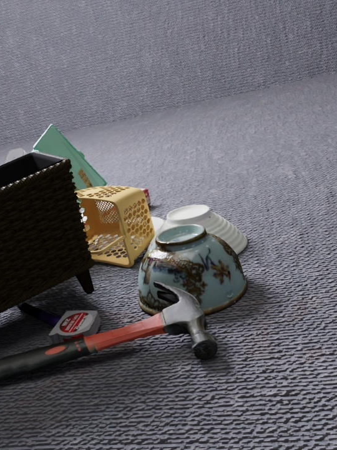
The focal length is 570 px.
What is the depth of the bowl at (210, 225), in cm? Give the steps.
Edge pixels: (162, 223), (247, 243)
Real size ≈ 14.9 cm
Apparent size = √((247 - 162)² + (243 - 223)²) = 87 px
Depth = focal length × real size / apparent size = 570 × 14.9 / 87 = 97.6 cm
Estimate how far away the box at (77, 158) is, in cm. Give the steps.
Edge pixels: (46, 128), (104, 186)
Real size ≈ 16.5 cm
Apparent size = √((104 - 46)² + (186 - 128)²) = 82 px
Depth = focal length × real size / apparent size = 570 × 16.5 / 82 = 114.7 cm
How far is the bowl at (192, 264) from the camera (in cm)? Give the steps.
Edge pixels: (137, 280), (247, 280)
Real size ≈ 15.6 cm
Apparent size = 247 - 137 = 110 px
Depth = focal length × real size / apparent size = 570 × 15.6 / 110 = 80.8 cm
